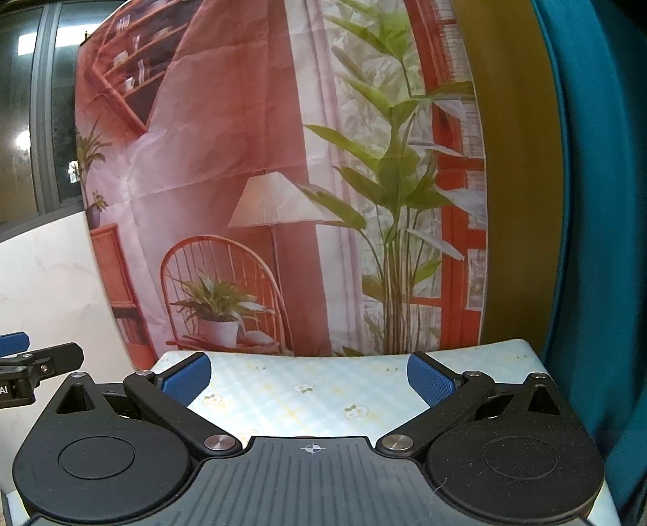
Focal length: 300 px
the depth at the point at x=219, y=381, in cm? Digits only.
66.9
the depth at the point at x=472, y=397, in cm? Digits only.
7.2
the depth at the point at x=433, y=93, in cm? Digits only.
50.2
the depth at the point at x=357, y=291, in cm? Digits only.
71.5
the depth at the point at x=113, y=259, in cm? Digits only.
88.9
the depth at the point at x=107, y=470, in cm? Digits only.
4.0
